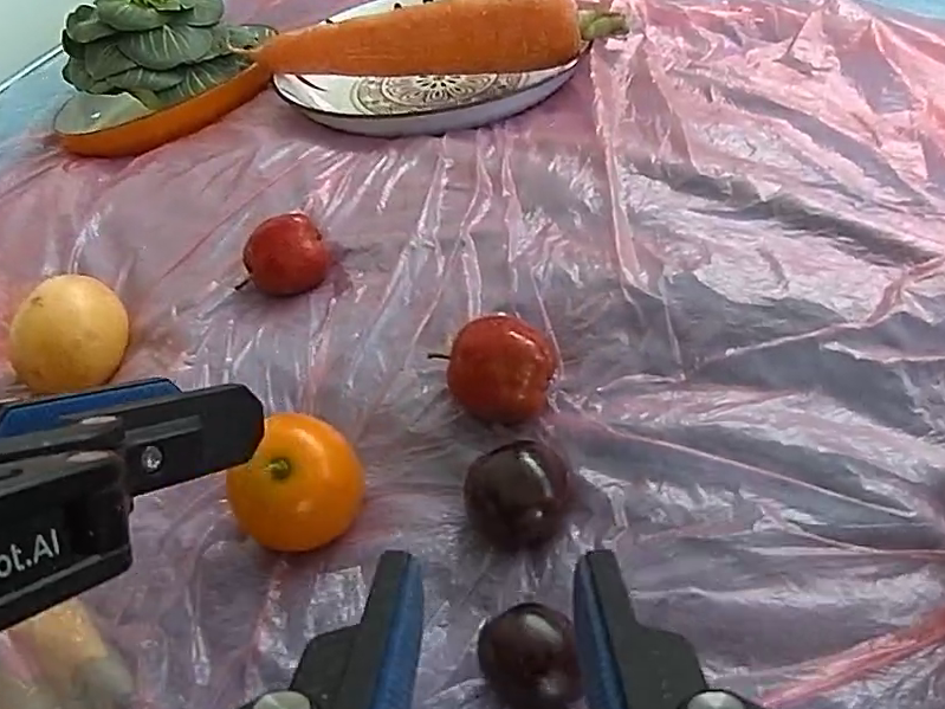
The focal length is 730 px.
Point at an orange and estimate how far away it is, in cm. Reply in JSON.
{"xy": [296, 494], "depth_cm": 18.6}
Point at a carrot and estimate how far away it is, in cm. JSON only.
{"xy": [526, 28], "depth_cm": 35.7}
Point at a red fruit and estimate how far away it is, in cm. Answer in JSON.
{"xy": [283, 258], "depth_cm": 26.9}
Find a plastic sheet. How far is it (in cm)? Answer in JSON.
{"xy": [835, 258], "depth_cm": 23.9}
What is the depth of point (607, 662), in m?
0.091
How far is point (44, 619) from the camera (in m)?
0.189
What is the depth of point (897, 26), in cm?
37.7
